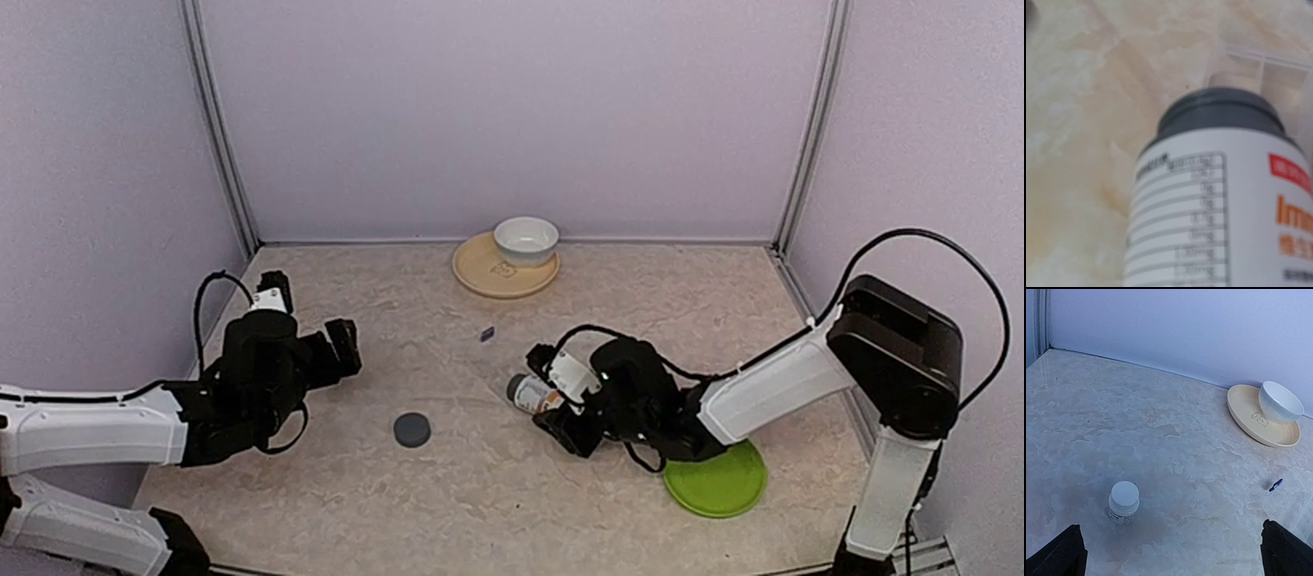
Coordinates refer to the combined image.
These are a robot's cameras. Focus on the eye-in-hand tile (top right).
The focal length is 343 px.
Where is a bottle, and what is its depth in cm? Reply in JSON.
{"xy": [1223, 207], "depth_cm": 6.9}
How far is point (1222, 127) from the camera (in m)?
0.082
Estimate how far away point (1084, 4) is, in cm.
19.2
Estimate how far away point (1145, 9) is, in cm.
19.5
